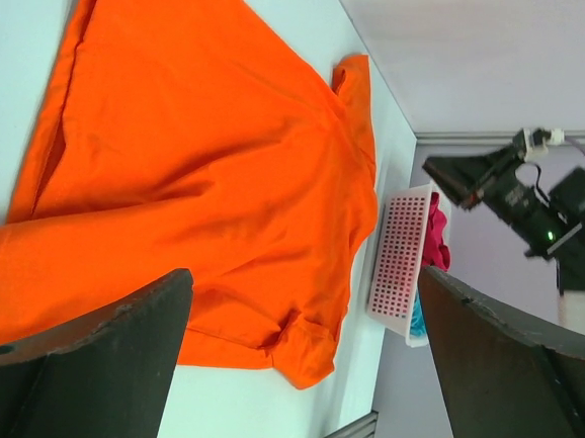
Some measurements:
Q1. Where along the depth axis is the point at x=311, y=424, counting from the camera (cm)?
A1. It's about 66.9 cm away.

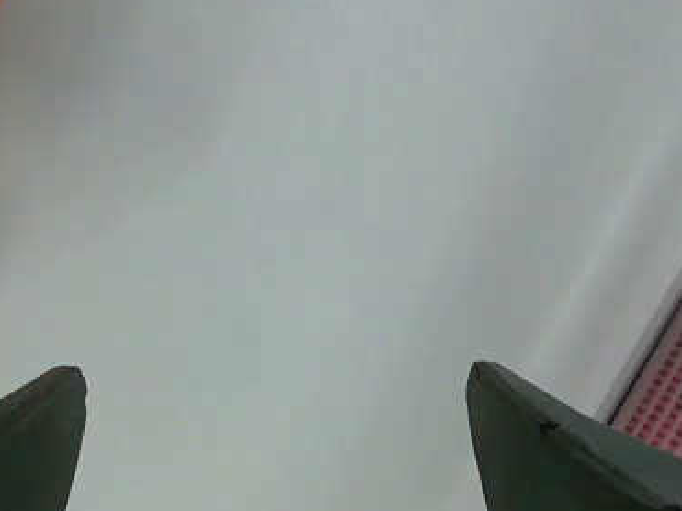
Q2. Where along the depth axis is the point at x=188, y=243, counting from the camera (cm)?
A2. It's about 21.2 cm away.

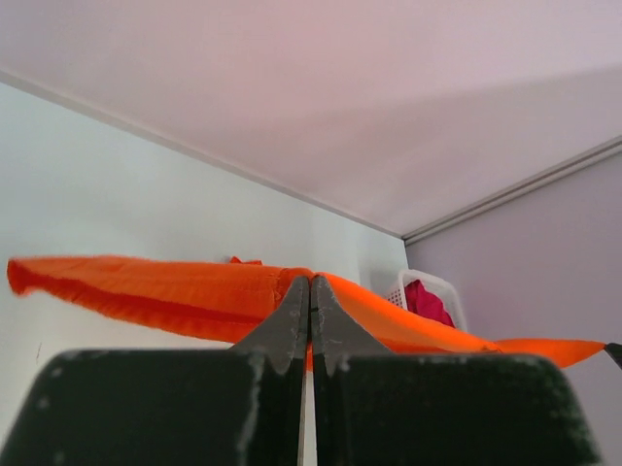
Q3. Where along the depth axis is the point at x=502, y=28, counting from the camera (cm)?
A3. It's about 56.9 cm away.

